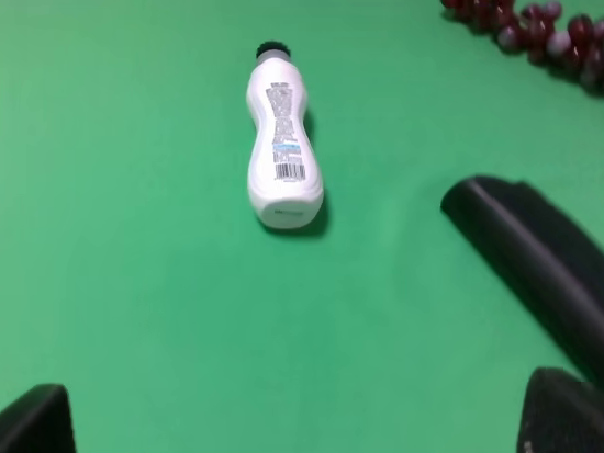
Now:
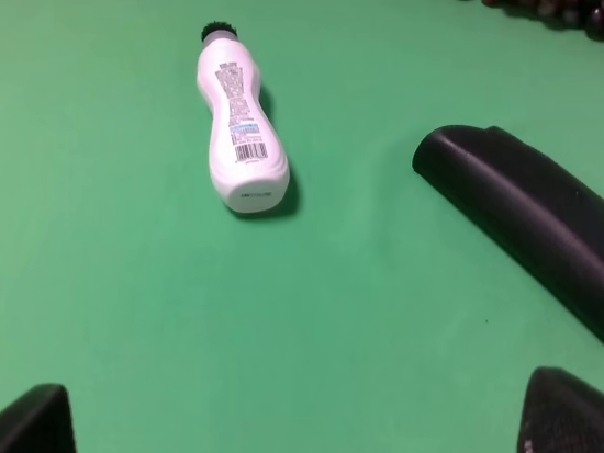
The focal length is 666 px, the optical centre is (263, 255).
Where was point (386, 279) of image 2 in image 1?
[401, 309]
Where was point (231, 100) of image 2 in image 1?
[277, 119]
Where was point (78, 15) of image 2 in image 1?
[139, 17]
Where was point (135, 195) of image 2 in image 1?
[174, 196]
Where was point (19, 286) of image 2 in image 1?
[55, 267]
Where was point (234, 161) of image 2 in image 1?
[273, 178]
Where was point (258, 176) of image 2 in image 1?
[294, 195]
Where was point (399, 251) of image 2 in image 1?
[417, 285]
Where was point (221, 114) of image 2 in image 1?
[266, 131]
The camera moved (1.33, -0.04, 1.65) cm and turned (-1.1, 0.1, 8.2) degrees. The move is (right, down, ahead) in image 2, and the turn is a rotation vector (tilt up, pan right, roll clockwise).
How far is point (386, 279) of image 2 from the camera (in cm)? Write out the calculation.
Match in image 1: (401, 309)
Lens distortion: small
Without the rotation = (401, 309) rotated by (1.1, -0.1, -8.2) degrees = (405, 276)
Shift in x = 405 − 386 = 19 px
Pixels from centre = 405 − 263 = 142 px
Depth = (focal length × move right − pixels from centre × move ahead) ÷ shift = (666 × 1.33 − 142 × 1.65) ÷ 19 = (885.78 − 234.3) ÷ 19 = 651.48 ÷ 19 = 34.3 cm
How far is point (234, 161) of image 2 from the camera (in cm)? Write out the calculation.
Match in image 1: (273, 178)
Lens distortion: small
Without the rotation = (273, 178) rotated by (1.1, -0.1, -8.2) degrees = (260, 164)
Shift in x = 260 − 234 = 26 px
Pixels from centre = 260 − 263 = -3 px
Depth = (focal length × move right − pixels from centre × move ahead) ÷ shift = (666 × 1.33 − (-3) × 1.65) ÷ 26 = (885.78 − (-4.95)) ÷ 26 = 890.73 ÷ 26 = 34.3 cm
